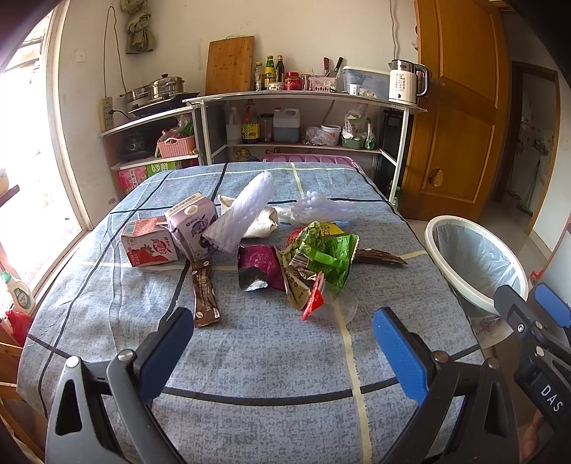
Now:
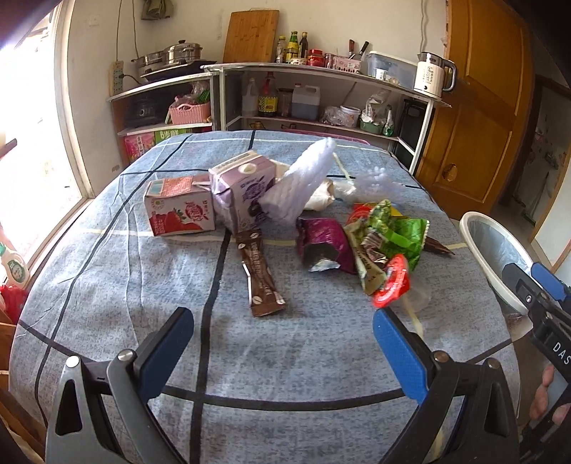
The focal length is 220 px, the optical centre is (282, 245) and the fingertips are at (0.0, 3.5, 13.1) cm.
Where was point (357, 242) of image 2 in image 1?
[286, 263]
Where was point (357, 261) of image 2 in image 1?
[284, 280]
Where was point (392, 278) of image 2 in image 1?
[311, 294]
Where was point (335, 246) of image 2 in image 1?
[262, 268]
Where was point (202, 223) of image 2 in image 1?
[167, 255]
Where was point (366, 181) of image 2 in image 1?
[300, 206]
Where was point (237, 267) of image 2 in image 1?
[190, 289]
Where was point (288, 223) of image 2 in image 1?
[229, 251]
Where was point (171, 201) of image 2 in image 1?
[141, 239]
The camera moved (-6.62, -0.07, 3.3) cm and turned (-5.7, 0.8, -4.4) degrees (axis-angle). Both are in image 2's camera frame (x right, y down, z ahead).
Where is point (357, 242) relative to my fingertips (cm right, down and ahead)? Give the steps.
Same point in image 1: (286, 263)
Lens distortion: small
Without the rotation = (286, 263) rotated by (5.7, -0.8, 4.4) degrees = (282, 241)
Shift in x = 282 − 357 = -75 px
Pixels from centre = 282 − 282 = 0 px
Depth = (focal length × move right − pixels from centre × move ahead) / shift = (220 × (-6.62) − 0 × 3.3) / (-75) = (-1456.4 − 0) / (-75) = -1456.4 / (-75) = 19.4 cm
Right of the camera ≈ 6.9 cm
Down from the camera ≈ -0.3 cm
Offset = (right, down, depth) − fingertips = (6.9, -0.3, 19.4) − (0.0, 3.5, 13.1) = (6.9, -3.8, 6.3) cm
Between the fingers? no
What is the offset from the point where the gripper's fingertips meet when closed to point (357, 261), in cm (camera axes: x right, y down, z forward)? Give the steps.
Same point in image 1: (284, 280)
Lens distortion: small
Without the rotation = (284, 280) rotated by (5.7, -0.8, 4.4) degrees = (279, 258)
Shift in x = 279 − 357 = -78 px
Pixels from centre = 279 − 282 = -3 px
Depth = (focal length × move right − pixels from centre × move ahead) / shift = (220 × (-6.62) − (-3) × 3.3) / (-78) = (-1456.4 − (-9.9)) / (-78) = -1446.5 / (-78) = 18.5 cm
Right of the camera ≈ 6.6 cm
Down from the camera ≈ 1.4 cm
Offset = (right, down, depth) − fingertips = (6.6, 1.4, 18.5) − (0.0, 3.5, 13.1) = (6.6, -2.1, 5.4) cm
Between the fingers? no
